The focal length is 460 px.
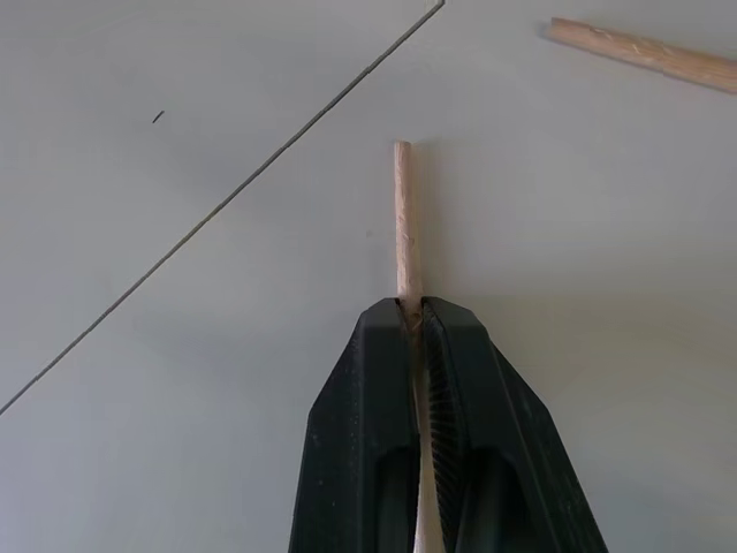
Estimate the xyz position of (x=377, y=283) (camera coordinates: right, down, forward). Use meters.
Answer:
(0.002, 0.001, 0.104)

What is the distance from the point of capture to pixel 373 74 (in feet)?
0.39

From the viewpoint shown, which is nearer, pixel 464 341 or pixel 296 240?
pixel 464 341

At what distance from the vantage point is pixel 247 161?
0.12 m

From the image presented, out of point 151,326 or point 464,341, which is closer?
point 464,341

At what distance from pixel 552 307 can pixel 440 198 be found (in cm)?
3.5

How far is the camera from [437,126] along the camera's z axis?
0.11m

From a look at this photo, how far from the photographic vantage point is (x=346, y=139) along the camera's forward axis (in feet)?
0.38

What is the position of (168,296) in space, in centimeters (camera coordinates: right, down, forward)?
(-4.9, 0.4, 11.2)

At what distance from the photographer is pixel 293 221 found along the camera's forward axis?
0.364 feet

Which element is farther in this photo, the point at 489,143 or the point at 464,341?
the point at 489,143

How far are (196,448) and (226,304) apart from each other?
33mm

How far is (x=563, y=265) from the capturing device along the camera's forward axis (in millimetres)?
98

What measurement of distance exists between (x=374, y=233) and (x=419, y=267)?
14 millimetres

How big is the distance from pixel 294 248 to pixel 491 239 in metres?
0.05

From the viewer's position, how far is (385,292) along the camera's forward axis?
0.10 metres

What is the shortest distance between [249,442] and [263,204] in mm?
56

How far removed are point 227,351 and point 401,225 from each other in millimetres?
50

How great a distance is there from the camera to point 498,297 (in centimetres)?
9.8

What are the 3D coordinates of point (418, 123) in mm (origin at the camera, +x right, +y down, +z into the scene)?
(13, -38, 113)

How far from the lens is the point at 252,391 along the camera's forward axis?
10.2 centimetres
